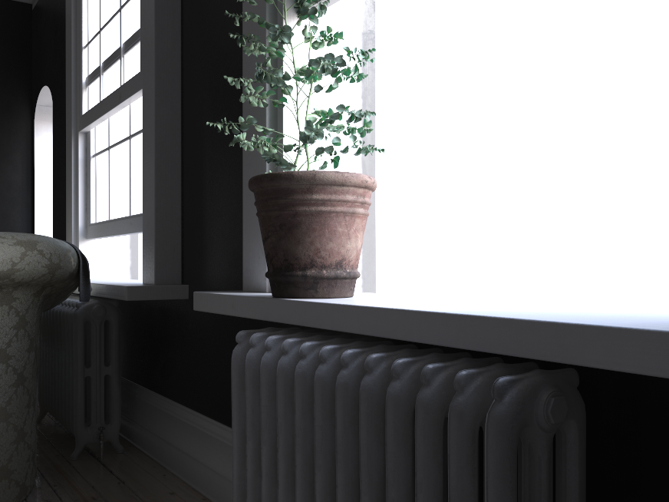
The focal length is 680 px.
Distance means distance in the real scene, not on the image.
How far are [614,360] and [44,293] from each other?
8.53 ft

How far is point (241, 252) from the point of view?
2.74 m

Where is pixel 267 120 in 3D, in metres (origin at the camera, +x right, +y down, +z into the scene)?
(-0.22, -0.44, 2.28)

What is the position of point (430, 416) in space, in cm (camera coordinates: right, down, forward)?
(18, 30, 124)

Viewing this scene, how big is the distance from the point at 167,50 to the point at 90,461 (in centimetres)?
209

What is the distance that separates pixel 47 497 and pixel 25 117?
15.2ft

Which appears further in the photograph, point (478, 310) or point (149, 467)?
point (149, 467)

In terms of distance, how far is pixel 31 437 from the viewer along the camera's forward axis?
292 cm

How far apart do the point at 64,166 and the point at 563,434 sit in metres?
4.98

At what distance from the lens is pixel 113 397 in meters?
3.56

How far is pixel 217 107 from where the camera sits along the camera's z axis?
9.66 ft

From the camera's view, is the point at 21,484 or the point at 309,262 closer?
the point at 309,262

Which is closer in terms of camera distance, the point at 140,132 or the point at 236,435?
the point at 236,435

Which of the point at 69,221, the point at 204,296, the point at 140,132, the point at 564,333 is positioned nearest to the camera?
the point at 564,333

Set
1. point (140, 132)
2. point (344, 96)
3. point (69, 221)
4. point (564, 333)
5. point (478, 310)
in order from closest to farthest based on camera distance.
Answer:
point (564, 333) → point (478, 310) → point (344, 96) → point (140, 132) → point (69, 221)

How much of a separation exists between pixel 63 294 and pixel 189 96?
112 centimetres

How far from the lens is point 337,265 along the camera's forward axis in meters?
1.87

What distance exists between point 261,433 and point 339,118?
2.91ft

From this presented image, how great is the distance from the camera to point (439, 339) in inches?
52.8

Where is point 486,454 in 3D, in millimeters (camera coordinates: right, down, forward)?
(246, 331, 1104)

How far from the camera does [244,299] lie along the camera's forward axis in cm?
205

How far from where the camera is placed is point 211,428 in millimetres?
2927

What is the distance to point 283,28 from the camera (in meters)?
1.79
